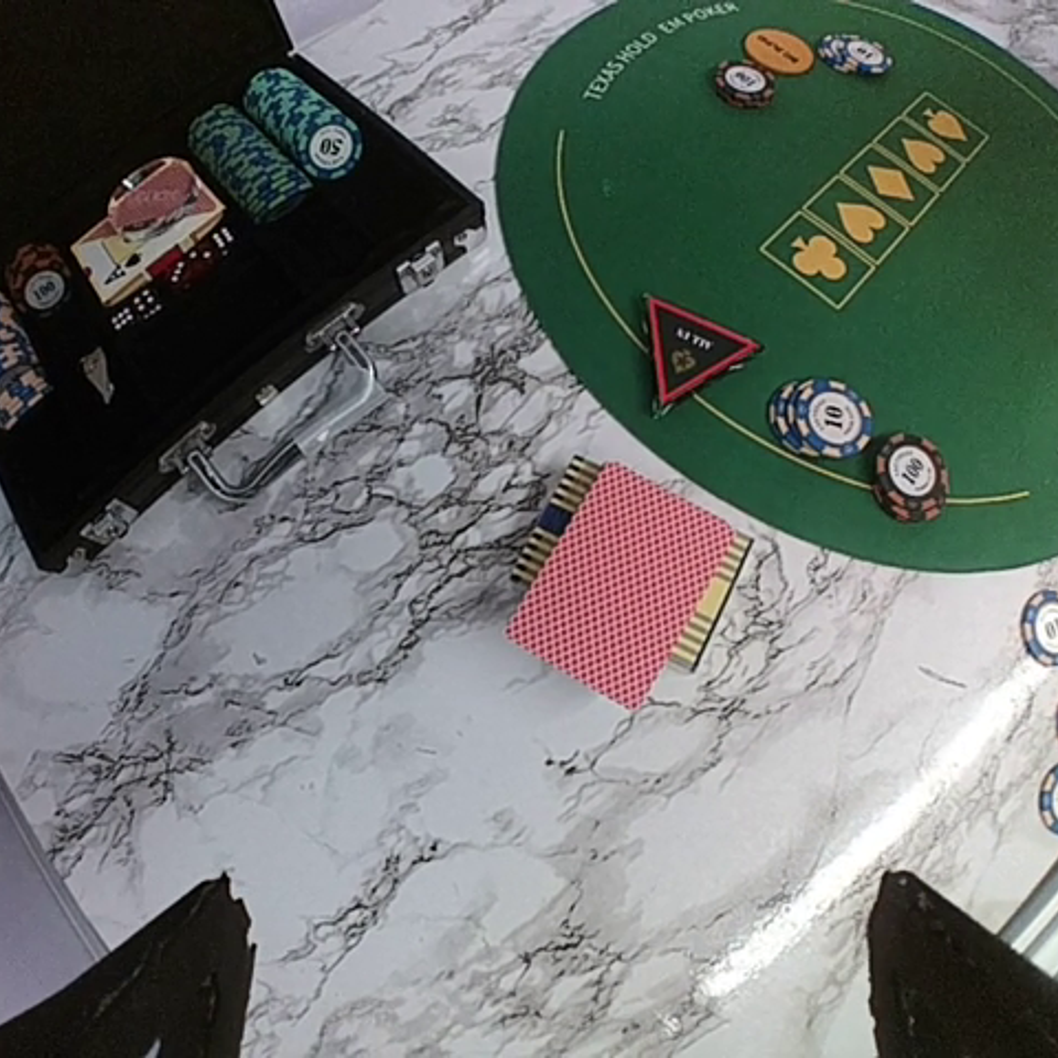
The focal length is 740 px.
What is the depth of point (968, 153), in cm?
40.4
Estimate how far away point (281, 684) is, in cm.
33.2
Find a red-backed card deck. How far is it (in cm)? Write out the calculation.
Location: (627, 580)
Opposite edges: (569, 676), (674, 495)
Size in pixels = sqrt((674 - 569)**2 + (676 - 495)**2) = 209 px
Actual size ~ 8.8 cm
Depth = focal length * actual size / size in pixels = 740 * 8.8 / 209 = 31.2 cm
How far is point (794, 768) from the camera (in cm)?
31.7
